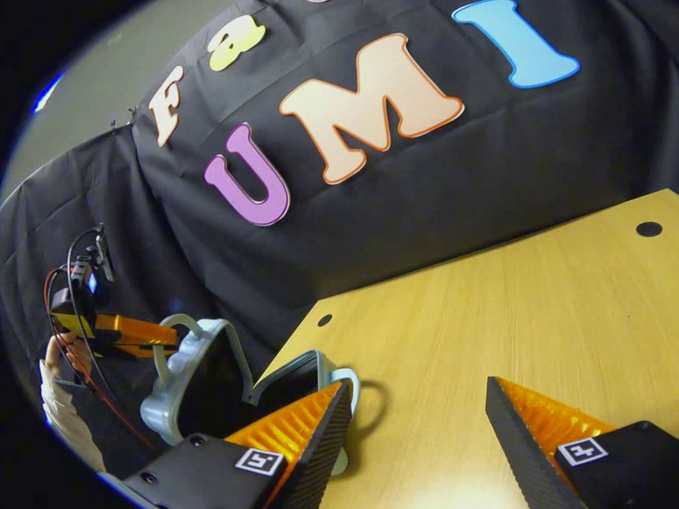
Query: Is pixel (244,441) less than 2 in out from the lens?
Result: no
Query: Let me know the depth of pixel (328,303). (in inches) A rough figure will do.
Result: 35 in
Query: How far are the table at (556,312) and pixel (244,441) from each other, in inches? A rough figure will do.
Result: 18 in
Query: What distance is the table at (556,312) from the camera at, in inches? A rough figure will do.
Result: 13 in
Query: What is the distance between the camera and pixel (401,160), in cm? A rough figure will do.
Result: 57 cm
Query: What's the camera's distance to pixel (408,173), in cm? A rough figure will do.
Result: 58 cm
